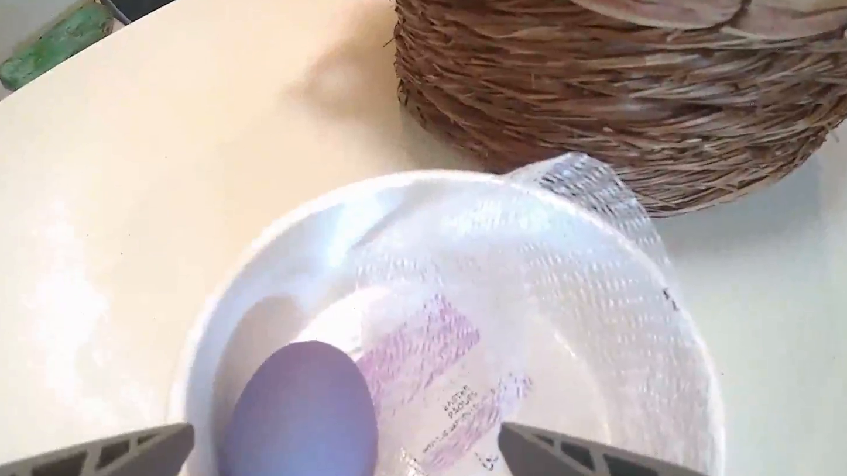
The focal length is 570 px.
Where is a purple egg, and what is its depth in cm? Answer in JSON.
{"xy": [301, 430], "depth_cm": 14.2}
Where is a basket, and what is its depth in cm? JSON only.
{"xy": [691, 47], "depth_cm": 14.4}
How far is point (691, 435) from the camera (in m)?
0.127
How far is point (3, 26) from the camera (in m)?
1.172
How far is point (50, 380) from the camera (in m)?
0.211
